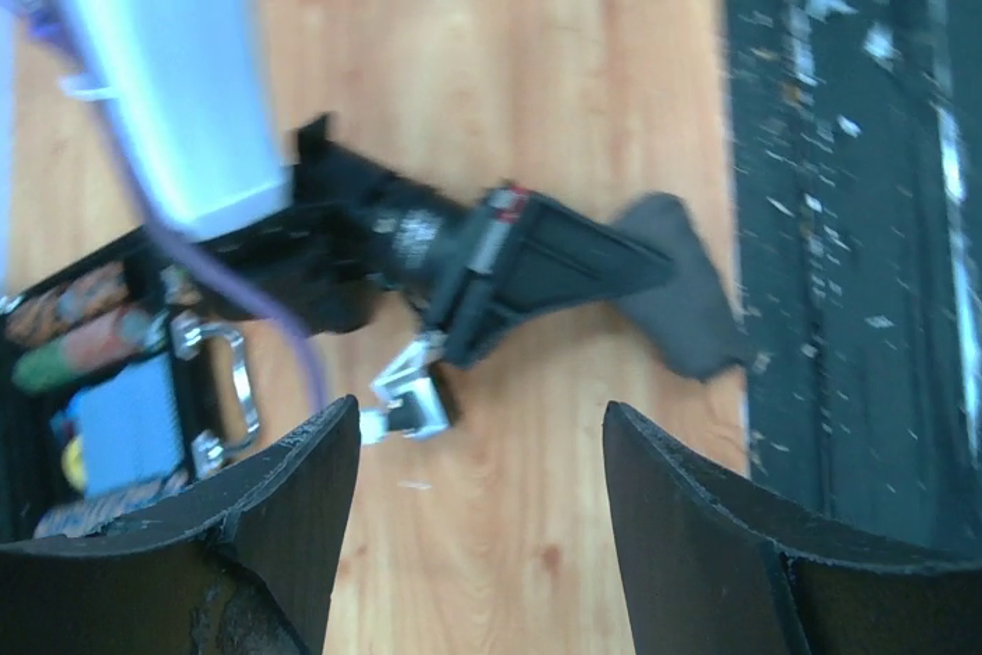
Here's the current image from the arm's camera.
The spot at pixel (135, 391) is 1.3 inches above the table.
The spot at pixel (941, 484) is 0.0 inches above the table.
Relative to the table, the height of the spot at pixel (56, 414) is 1.0 inches.
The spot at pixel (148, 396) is 1.3 inches above the table.
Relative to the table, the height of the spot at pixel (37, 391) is 1.3 inches.
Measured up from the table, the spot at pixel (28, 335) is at 1.8 inches.
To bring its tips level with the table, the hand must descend 8.9 inches.
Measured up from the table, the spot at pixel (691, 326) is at 1.2 inches.
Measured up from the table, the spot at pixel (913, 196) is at 0.0 inches.
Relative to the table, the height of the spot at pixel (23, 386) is 1.7 inches.
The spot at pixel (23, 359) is 1.8 inches above the table.
